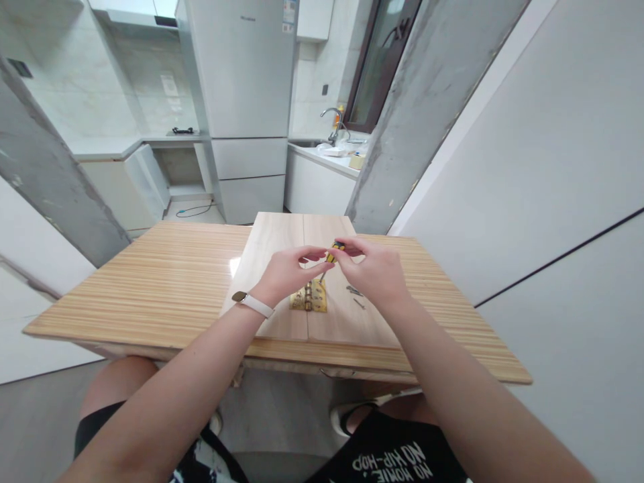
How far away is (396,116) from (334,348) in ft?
2.729

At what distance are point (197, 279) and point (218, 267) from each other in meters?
0.061

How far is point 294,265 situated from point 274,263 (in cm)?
3.3

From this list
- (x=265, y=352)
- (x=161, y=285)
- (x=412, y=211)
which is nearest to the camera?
(x=265, y=352)

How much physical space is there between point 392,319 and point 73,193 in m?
0.748

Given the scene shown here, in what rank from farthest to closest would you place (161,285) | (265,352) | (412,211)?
(412,211)
(161,285)
(265,352)

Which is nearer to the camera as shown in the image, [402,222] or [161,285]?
[161,285]

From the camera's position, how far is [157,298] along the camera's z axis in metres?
0.384

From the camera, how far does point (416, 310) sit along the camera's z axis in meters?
0.290

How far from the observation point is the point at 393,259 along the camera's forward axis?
307 millimetres

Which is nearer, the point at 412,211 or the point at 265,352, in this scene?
the point at 265,352

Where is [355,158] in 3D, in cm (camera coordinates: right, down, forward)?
(15.1, -53.7, 107.5)

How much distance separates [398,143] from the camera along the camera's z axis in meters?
0.704

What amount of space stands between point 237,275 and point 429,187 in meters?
0.663

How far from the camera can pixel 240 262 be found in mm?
499

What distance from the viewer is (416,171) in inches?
27.09

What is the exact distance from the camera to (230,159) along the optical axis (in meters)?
1.343

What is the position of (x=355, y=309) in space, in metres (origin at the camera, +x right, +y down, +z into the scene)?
(0.061, 0.181, 0.442)

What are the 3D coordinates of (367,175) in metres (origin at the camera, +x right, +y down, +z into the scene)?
(0.163, -0.336, 0.859)

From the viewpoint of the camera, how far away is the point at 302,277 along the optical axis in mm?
338

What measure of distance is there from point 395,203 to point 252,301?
2.209 feet

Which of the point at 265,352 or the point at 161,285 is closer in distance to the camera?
the point at 265,352

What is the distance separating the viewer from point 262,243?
1.899 ft
